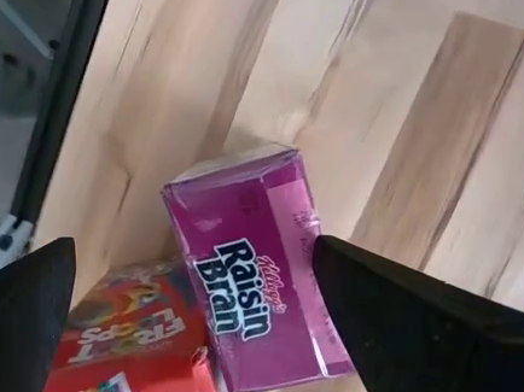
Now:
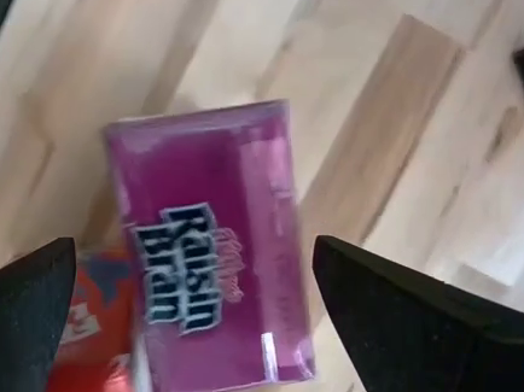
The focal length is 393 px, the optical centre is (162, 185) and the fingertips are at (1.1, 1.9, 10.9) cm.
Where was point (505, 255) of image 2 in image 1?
out of view
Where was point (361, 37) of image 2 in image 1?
[413, 42]
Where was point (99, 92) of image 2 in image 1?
[166, 128]
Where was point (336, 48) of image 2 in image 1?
[387, 56]
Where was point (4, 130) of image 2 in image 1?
[91, 166]
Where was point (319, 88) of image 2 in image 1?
[372, 96]
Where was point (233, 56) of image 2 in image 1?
[284, 77]
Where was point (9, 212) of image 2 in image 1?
[100, 235]
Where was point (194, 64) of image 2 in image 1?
[248, 92]
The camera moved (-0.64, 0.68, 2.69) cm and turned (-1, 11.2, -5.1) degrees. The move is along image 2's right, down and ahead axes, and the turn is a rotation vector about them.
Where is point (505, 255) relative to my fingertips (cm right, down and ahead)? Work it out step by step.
In image 1: out of view, so can't triangulate
Depth: about 21.8 cm
Right of the camera: about 19.3 cm
Down from the camera: about 3.9 cm
Offset = (right, down, depth) - fingertips = (19.3, 3.9, 21.8) - (1.1, 1.9, 10.9) = (18.2, 2.0, 10.9) cm
Would the fingertips close on that exact spot? no
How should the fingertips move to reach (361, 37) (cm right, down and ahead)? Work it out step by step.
In image 1: (413, 42)
Lens distortion: small
With the camera's turn undone = (413, 42) rotated by (1, -11.2, 5.1) degrees = (327, 66)
Shift in x = 327 - 361 = -34 px
Pixels from centre = 327 - 162 = 165 px
Depth = (focal length * move right - pixels from centre * move ahead) / shift = (393 * (-0.64) - 165 * 2.69) / (-34) = (-251.52 - 443.85) / (-34) = -695.37 / (-34) = 20.5 cm
Right of the camera = (x - centre x) * depth / focal length = (361 - 162) * 20.5 / 393 = 10.4 cm
Down from the camera = (y - centre y) * depth / focal length = (37 - 185) * 20.5 / 393 = -7.7 cm
Offset = (right, down, depth) - fingertips = (10.4, -7.7, 20.5) - (1.1, 1.9, 10.9) = (9.3, -9.6, 9.6) cm
Would the fingertips close on that exact spot? no
